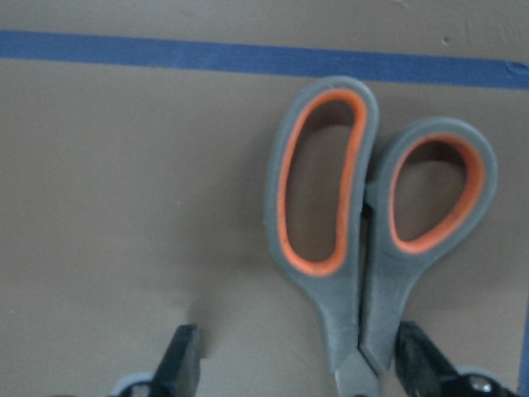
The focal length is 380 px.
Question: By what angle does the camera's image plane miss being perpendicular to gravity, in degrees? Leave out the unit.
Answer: 6

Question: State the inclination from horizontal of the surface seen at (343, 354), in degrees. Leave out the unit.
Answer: 23

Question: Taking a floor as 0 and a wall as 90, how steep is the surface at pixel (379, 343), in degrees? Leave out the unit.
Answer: 3

